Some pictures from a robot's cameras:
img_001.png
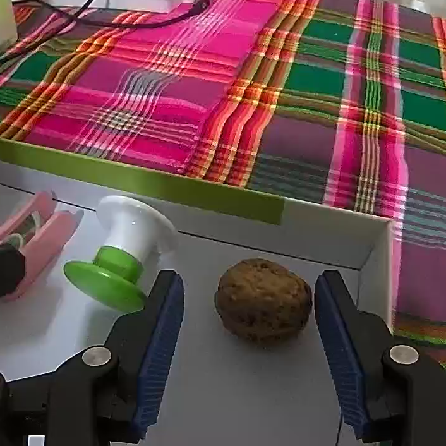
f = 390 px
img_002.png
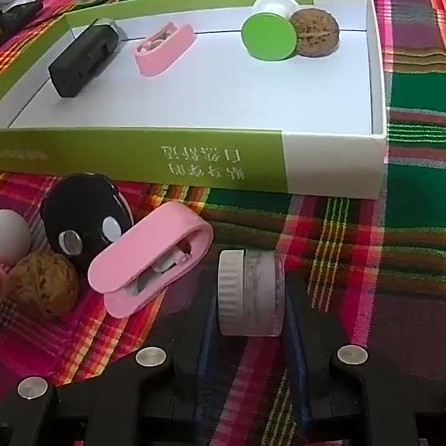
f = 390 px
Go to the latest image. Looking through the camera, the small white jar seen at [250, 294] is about eleven centimetres away.
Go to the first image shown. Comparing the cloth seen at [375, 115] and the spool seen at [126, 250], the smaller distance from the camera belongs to the spool.
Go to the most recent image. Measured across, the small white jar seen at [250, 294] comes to two centimetres.
